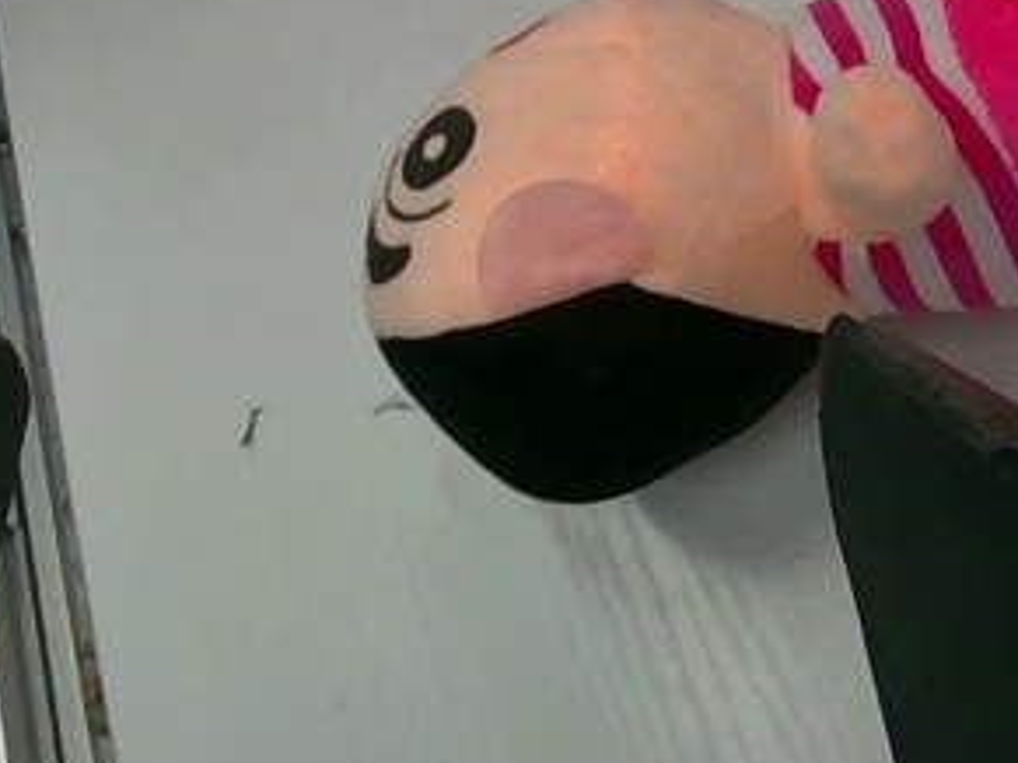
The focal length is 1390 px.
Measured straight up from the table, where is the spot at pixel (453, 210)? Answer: It's 10.0 centimetres up.
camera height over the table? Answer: The camera is at 30.1 centimetres.
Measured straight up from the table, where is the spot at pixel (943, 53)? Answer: Its height is 7.5 centimetres.
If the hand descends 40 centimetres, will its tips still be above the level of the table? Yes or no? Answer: No
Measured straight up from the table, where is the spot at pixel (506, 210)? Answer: Its height is 10.1 centimetres.
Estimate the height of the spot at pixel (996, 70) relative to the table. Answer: It's 7.4 centimetres up.
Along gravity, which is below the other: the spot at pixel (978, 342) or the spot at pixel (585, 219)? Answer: It's the spot at pixel (978, 342).
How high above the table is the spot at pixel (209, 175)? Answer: Its height is 0.0 centimetres.
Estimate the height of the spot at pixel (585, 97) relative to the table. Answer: It's 9.5 centimetres up.
